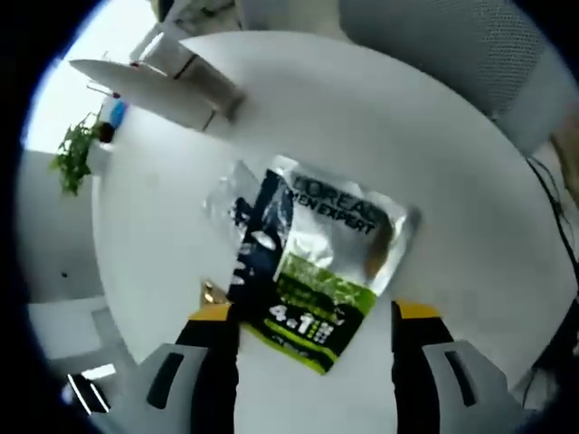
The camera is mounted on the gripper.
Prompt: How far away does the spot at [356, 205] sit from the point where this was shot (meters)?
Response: 0.127 m

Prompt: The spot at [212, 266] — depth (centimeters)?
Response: 17.2 cm

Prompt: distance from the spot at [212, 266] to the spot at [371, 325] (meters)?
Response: 0.155 m

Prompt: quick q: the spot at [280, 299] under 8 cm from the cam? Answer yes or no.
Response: no

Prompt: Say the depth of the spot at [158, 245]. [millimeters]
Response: 213 mm

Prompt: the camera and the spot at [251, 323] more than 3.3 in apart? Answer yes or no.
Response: yes

